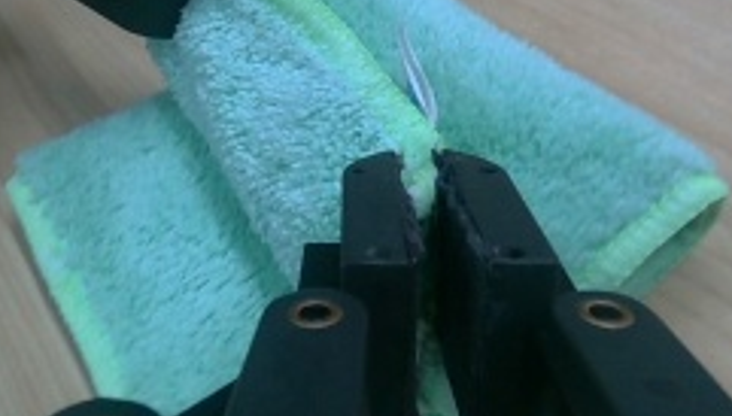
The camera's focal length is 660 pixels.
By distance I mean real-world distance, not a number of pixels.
Q: Next, the distance between point x=19, y=25 and point x=599, y=77.
A: Approx. 8.1 inches.
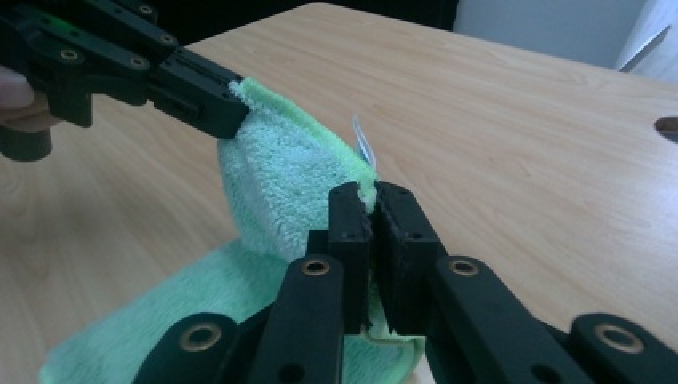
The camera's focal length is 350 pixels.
Q: Next, the distance between point x=45, y=349 and point x=578, y=133.
A: Approx. 15.5 inches.
